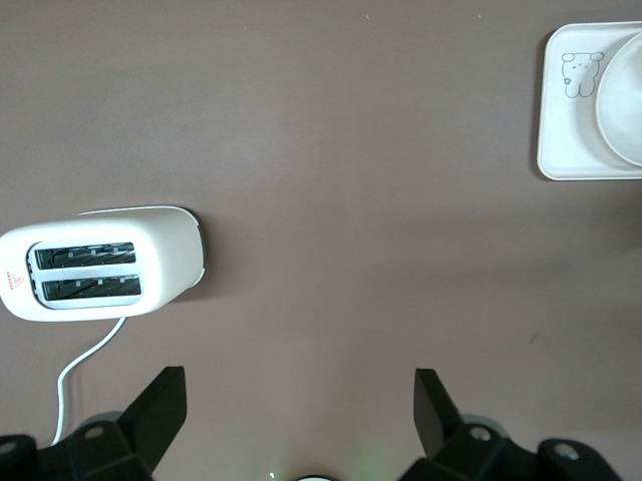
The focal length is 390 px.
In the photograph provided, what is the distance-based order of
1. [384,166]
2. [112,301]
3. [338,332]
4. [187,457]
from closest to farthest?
[112,301] < [384,166] < [338,332] < [187,457]

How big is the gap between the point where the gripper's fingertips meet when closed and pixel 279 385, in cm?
54.8

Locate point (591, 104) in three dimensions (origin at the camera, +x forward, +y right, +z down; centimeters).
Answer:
(57.7, 40.0, -21.0)

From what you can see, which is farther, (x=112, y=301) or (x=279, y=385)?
(x=279, y=385)

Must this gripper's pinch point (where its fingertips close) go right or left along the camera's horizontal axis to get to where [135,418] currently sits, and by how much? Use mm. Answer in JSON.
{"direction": "left", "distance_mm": 46}

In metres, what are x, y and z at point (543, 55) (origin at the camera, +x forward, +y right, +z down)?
(0.570, 0.324, -0.280)

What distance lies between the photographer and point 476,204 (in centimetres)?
61.1

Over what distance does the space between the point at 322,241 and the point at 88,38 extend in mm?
473

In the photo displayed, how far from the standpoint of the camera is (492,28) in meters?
0.57

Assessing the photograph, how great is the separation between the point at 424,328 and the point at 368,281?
0.410 ft

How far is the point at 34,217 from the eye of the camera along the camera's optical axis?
639 millimetres

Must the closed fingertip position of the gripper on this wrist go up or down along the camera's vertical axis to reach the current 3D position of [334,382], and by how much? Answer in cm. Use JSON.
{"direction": "down", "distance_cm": 17.6}

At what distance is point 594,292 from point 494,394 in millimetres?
237

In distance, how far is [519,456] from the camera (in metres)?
0.10

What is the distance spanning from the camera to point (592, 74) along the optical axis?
0.57 meters

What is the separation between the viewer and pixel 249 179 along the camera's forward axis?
61.7 cm

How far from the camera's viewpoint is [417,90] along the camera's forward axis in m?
0.58

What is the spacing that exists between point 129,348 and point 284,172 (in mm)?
408

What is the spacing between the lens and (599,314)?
635 mm

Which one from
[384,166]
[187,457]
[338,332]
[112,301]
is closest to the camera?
[112,301]

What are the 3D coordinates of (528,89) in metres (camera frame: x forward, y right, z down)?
(0.579, 0.306, -0.233)

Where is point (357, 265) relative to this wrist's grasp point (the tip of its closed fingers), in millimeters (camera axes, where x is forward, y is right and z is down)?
(471, 65, -29)

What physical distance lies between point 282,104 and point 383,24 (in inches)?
7.46

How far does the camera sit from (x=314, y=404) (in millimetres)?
681

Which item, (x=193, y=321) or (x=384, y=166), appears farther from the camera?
(x=193, y=321)

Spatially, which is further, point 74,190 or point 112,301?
point 74,190

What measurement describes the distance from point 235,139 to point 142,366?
0.42 meters
